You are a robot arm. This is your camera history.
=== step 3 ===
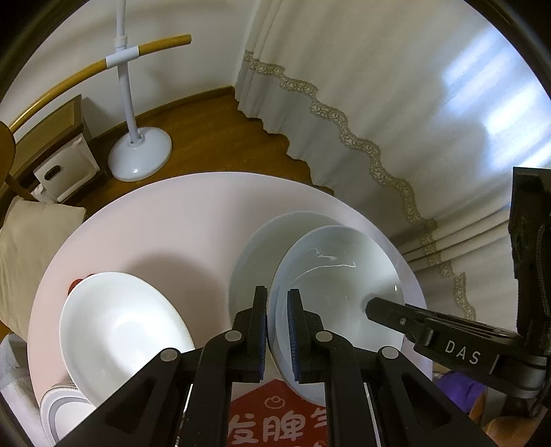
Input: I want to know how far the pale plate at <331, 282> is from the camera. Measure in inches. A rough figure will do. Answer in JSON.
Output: {"value_in": 6}
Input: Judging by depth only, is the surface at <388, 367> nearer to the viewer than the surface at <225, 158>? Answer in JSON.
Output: {"value": true}
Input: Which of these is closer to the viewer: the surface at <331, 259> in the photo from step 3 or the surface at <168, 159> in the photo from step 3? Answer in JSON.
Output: {"value": "surface at <331, 259> in the photo from step 3"}
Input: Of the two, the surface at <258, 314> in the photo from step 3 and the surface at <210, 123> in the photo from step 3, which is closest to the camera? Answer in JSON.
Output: {"value": "surface at <258, 314> in the photo from step 3"}
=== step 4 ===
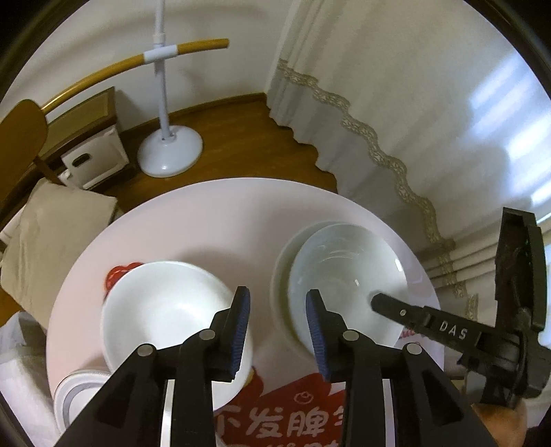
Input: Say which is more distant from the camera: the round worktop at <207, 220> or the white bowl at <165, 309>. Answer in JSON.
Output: {"value": "round worktop"}
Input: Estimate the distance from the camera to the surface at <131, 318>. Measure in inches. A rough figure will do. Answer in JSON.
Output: {"value_in": 6}
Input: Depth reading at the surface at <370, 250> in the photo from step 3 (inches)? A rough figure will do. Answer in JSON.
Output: {"value_in": 6}
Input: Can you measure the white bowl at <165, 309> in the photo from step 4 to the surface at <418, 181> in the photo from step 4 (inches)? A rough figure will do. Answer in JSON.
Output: {"value_in": 33}
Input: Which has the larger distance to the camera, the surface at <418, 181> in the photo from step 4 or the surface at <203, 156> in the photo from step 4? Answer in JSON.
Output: {"value": "surface at <203, 156> in the photo from step 4"}
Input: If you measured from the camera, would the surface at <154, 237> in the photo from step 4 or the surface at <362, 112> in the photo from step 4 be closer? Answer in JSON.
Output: {"value": "surface at <154, 237> in the photo from step 4"}
